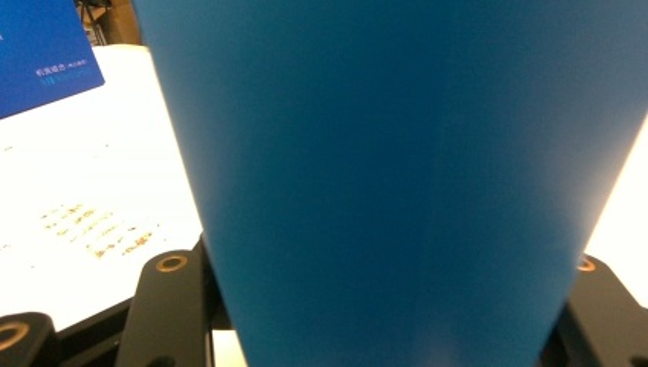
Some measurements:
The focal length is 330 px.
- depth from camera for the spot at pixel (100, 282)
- I'd say 14.5cm.
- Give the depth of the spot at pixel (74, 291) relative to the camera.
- About 14.1cm from the camera.
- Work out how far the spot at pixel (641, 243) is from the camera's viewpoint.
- I'd say 15.2cm.
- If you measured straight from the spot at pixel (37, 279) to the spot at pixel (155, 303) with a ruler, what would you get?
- 12.6cm
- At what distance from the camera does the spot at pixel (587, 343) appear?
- 5.7cm.
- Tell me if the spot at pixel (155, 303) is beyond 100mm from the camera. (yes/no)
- no
